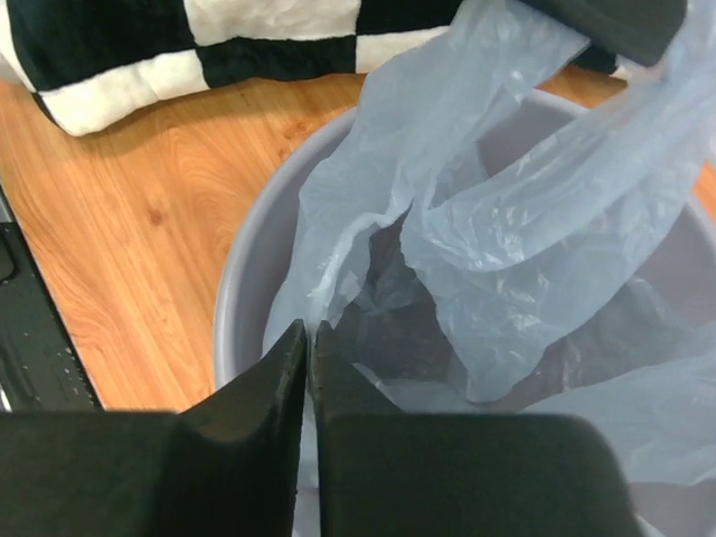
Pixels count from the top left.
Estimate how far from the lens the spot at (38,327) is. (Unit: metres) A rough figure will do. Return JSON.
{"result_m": 0.42}

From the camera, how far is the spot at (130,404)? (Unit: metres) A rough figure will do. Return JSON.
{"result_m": 0.42}

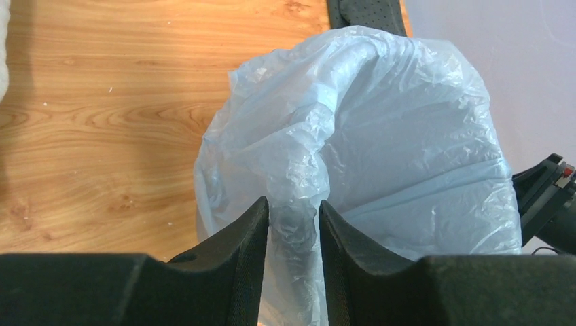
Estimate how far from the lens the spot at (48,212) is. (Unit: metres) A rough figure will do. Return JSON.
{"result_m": 0.30}

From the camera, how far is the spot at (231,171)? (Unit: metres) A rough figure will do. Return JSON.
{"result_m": 0.17}

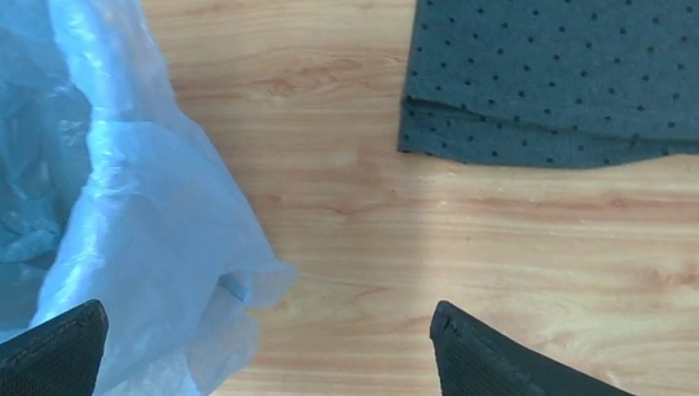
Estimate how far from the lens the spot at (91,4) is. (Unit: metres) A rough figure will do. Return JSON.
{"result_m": 0.21}

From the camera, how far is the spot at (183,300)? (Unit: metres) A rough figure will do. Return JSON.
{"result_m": 0.23}

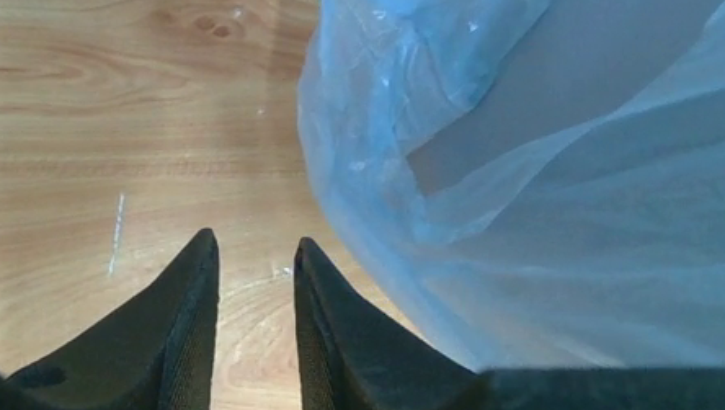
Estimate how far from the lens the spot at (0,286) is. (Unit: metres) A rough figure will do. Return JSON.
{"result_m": 0.17}

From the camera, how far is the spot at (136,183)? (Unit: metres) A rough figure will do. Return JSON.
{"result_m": 0.18}

